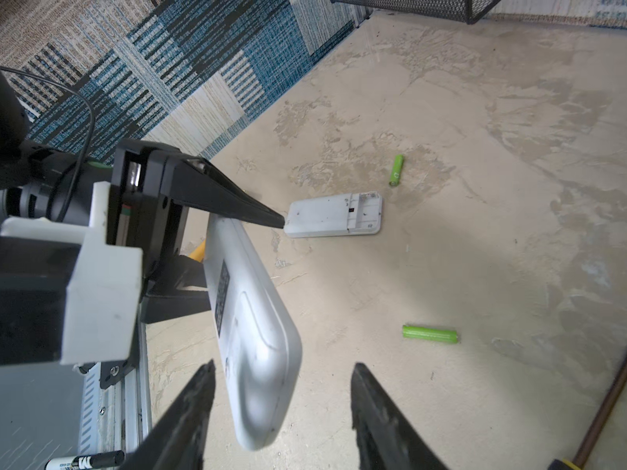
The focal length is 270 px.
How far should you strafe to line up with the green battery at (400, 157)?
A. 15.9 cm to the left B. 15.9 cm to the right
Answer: B.
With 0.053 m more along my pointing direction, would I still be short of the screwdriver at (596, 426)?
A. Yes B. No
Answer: B.
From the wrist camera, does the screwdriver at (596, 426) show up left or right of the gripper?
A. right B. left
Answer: A.
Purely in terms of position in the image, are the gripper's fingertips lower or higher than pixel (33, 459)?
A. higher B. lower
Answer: A.
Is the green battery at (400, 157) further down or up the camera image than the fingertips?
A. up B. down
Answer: A.
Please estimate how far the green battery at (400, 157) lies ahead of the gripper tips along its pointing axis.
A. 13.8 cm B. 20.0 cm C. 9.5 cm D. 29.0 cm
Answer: D.
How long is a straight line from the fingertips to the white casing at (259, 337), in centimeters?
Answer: 1.7 cm
